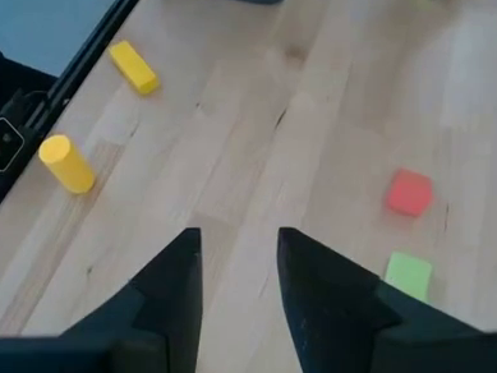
Q: I need the image direction: is the red cube seen at (409,194) up or down from the light green block seen at (409,270) in this shot?
A: Up
Q: For reaching the light green block seen at (409,270), does the yellow block seen at (128,60) go up or down in the picture?
A: Down
Q: The red cube seen at (409,194) stays put; if you carried the yellow block seen at (128,60) there, would you move it right or left across the image?
A: Right
Q: To reach the yellow block seen at (128,60), which way would the light green block seen at (409,270) need to slide across the image, right or left?
A: Left
Q: Is the red cube seen at (409,194) less wide than 1 cm?
A: No
